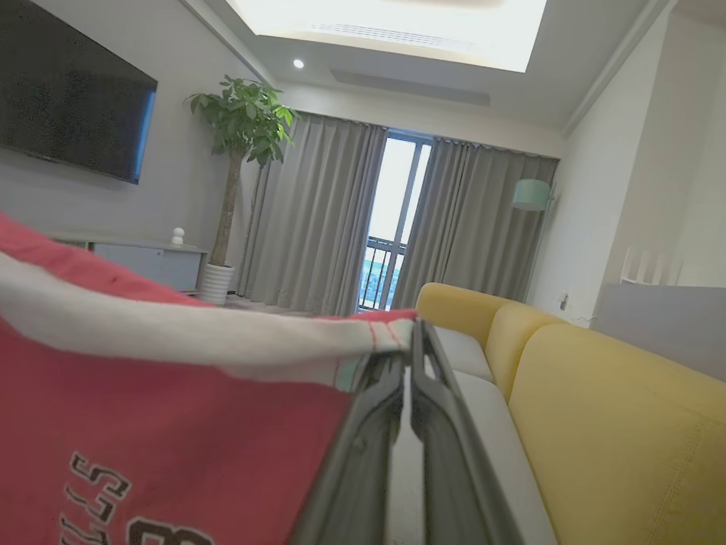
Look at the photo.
[request] What's the distance to the surface at (560,104) from the camera position? (in feet) A rough figure will do.
[reply] 10ft
[request] is the surface at (215,186) nearer to camera compared to the surface at (545,207)
(Y/N)
[reply] N
[request] Give me the depth of the surface at (448,193). (in feet) A rough figure will do.
[reply] 12ft
[request] For this image, is the surface at (382,293) less than 5ft away from the camera? (Y/N)
[reply] N
[request] At what distance from the camera does the surface at (257,256) appear? (in feet) A rough figure will do.
[reply] 14ft
[request] Length of the straight line joining the surface at (448,193) and the surface at (257,256)? (in feet) A rough figure will do.
[reply] 7ft
